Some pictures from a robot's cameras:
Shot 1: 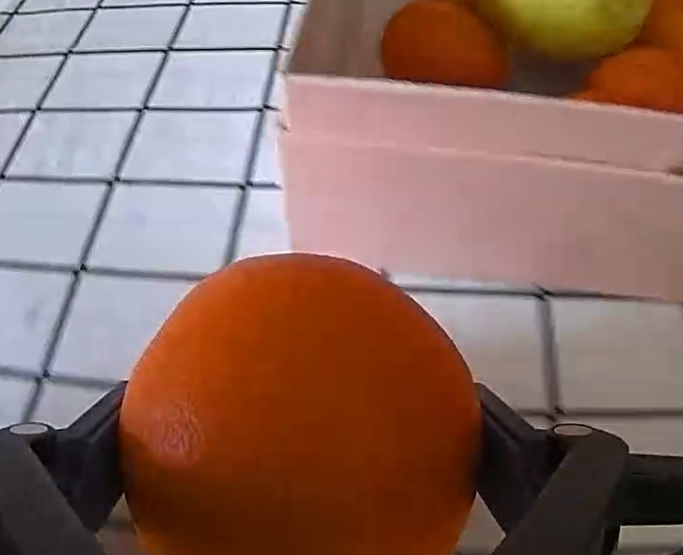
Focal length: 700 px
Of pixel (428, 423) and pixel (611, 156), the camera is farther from pixel (611, 156).
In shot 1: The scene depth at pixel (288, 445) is 9.0 centimeters.
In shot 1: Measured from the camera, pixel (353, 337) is 10.0 centimeters away.
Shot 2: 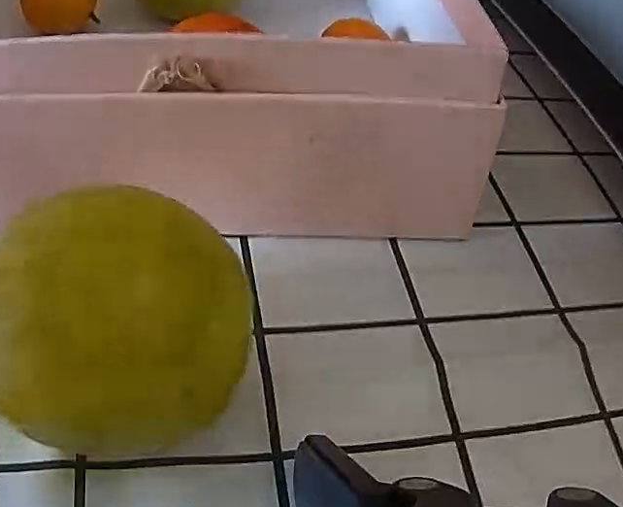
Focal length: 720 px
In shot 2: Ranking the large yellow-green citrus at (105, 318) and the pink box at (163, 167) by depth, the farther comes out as the pink box.
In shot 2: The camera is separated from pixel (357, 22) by 27.9 centimeters.
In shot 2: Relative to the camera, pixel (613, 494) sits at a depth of 17.2 centimeters.
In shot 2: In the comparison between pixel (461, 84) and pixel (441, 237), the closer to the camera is pixel (461, 84).
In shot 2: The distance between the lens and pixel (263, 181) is 20.8 centimeters.
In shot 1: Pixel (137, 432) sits 9.8 centimeters from the camera.
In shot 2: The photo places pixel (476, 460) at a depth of 17.5 centimeters.
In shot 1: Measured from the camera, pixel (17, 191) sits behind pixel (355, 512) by 14.1 centimeters.
